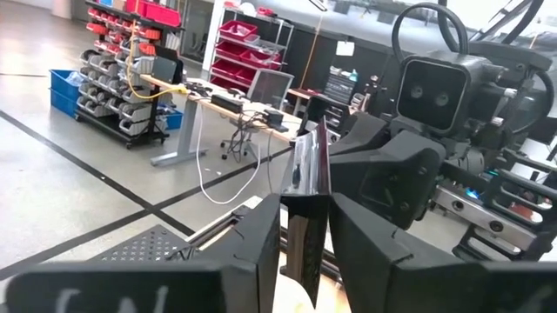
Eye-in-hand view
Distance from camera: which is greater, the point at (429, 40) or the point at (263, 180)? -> The point at (429, 40)
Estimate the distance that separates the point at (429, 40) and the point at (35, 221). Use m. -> 4.97 m
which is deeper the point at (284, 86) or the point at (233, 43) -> The point at (233, 43)
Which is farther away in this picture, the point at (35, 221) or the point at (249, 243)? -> The point at (35, 221)
